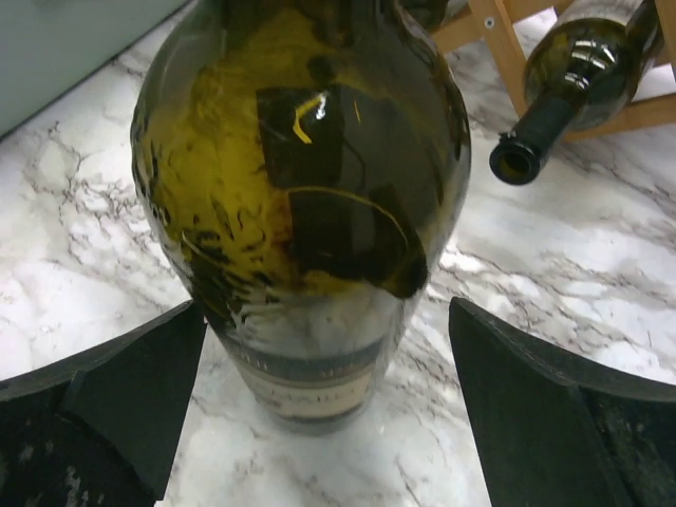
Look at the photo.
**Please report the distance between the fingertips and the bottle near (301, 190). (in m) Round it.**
Approximately 0.08 m.

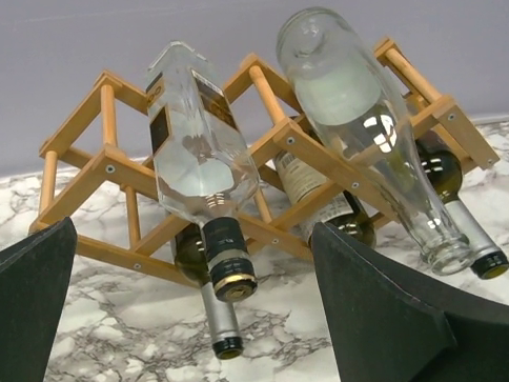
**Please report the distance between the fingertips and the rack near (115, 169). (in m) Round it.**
Approximately 0.20 m.

